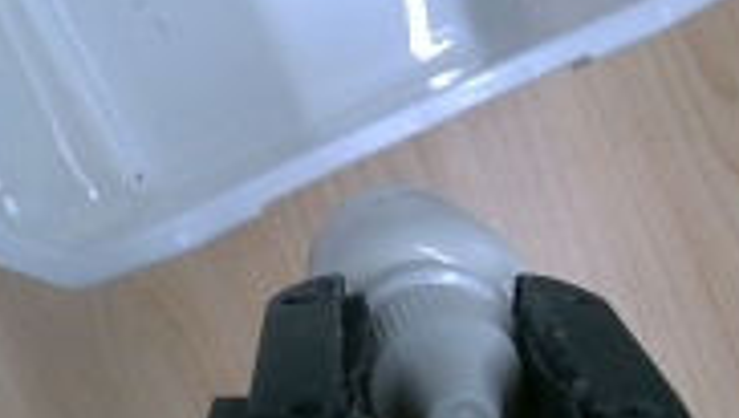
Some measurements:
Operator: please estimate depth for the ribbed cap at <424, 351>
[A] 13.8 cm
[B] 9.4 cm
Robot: B
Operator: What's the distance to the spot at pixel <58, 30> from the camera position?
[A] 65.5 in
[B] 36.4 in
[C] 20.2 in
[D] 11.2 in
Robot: D
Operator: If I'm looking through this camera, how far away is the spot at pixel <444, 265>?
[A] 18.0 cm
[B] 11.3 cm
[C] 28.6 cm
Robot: B
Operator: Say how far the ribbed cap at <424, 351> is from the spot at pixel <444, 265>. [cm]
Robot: 2.1 cm
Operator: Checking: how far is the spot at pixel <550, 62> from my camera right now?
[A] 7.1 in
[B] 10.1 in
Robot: A
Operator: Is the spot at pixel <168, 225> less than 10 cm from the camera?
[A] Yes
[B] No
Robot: B
